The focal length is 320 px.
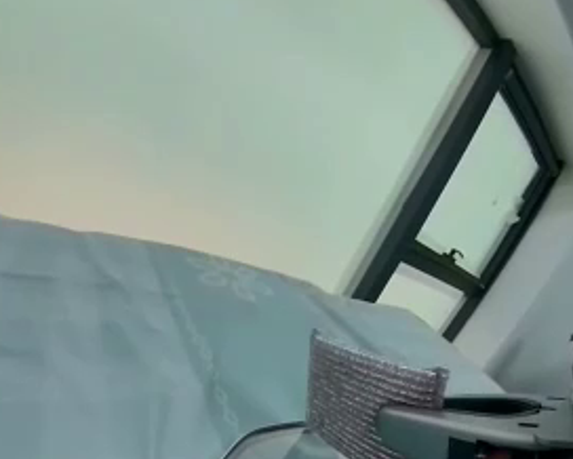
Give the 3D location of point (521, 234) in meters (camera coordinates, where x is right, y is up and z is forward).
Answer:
(1.291, 0.040, 1.543)

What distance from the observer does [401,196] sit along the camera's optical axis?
1.167 meters

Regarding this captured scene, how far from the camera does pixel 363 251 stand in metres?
1.220

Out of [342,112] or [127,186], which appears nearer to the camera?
[127,186]

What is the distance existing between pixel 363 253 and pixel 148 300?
0.974m

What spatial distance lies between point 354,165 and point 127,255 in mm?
803

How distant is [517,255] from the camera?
1542mm

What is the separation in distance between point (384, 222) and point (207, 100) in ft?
2.418

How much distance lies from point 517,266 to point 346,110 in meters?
1.324

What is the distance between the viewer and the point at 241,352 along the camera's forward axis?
34.2 centimetres

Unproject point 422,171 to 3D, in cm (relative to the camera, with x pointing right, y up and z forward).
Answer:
(48.4, 22.6, 112.9)

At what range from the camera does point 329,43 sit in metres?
0.890

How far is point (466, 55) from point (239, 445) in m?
1.393

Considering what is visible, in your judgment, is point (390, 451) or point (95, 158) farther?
point (95, 158)

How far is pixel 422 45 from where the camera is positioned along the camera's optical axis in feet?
3.285

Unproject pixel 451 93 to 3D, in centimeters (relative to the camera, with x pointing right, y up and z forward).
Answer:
(59.2, 53.2, 111.7)

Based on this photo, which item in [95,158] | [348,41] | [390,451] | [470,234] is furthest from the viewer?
[470,234]

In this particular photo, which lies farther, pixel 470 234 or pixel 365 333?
pixel 470 234

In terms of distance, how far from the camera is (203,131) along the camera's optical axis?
33.15 inches

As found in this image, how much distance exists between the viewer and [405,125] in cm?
109.2

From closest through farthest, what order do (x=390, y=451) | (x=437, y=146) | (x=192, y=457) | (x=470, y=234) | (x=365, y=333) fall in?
(x=390, y=451)
(x=192, y=457)
(x=365, y=333)
(x=437, y=146)
(x=470, y=234)

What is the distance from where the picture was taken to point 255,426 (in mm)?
238

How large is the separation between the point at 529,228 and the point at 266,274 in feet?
5.406
